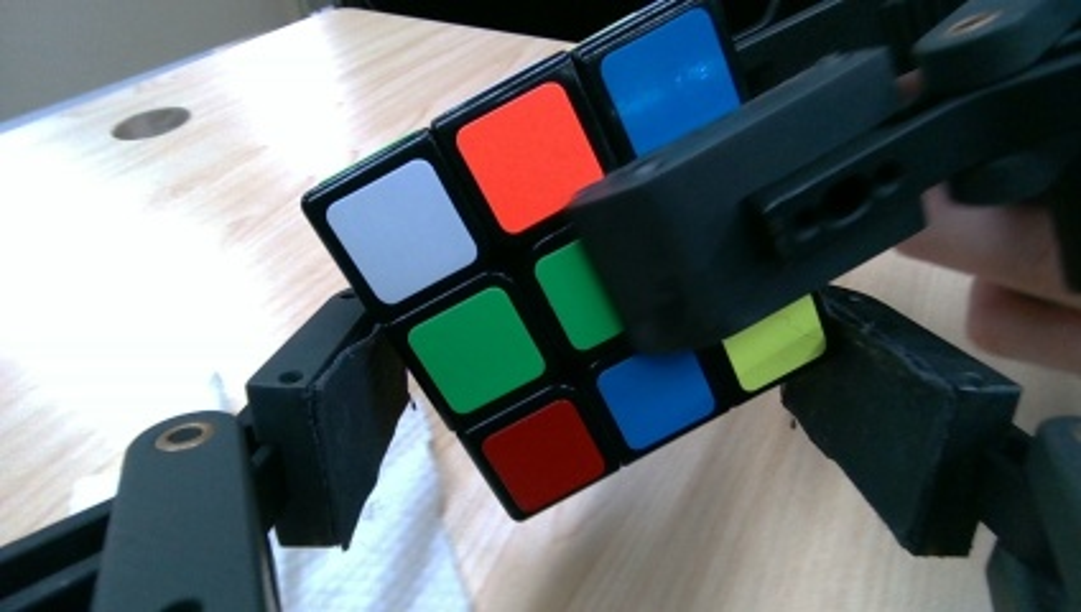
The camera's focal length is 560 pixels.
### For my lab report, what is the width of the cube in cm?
1.6

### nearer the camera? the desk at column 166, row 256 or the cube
cube

